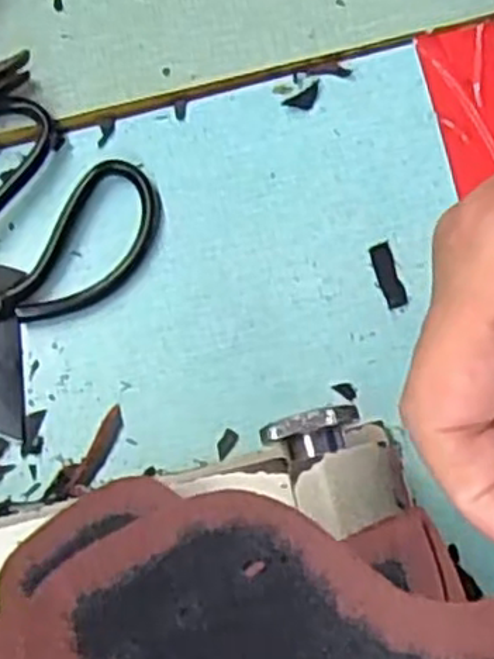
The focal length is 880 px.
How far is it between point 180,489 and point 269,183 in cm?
22.1

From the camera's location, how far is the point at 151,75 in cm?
47.3

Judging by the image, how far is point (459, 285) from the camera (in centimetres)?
17.3

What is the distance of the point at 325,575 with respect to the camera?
180 millimetres

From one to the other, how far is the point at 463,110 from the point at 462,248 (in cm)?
32.2

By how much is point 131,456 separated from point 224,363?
66 millimetres

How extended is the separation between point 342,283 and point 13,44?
0.219 m

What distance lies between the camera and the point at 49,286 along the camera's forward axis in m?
0.455

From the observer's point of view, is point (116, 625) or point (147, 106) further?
point (147, 106)

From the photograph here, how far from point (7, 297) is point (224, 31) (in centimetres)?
18.4

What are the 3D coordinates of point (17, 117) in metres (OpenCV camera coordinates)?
(-0.121, -0.111, 0.461)

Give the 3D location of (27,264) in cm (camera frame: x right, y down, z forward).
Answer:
(-11.6, -3.4, 46.0)

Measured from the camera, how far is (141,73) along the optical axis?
472 mm

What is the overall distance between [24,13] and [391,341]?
0.869ft

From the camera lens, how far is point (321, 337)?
452mm

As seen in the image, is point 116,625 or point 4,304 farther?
point 4,304

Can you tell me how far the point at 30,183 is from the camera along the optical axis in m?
0.466

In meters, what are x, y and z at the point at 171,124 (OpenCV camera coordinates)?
(-0.041, -0.110, 0.473)

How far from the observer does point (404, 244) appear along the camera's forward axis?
460 millimetres

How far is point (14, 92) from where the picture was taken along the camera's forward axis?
468mm

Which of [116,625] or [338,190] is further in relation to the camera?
[338,190]
